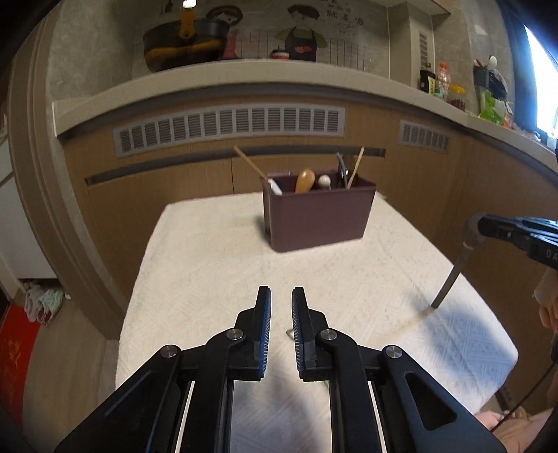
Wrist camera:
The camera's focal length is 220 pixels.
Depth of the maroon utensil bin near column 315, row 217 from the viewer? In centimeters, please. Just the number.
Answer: 32.4
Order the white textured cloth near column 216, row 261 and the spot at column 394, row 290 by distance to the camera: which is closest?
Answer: spot at column 394, row 290
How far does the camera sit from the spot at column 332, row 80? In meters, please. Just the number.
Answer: 0.392
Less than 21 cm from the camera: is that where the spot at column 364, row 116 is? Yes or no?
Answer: no
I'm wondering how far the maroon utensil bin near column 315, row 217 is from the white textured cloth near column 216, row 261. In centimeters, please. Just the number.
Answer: 16.9
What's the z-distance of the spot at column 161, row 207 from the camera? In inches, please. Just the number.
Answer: 20.1
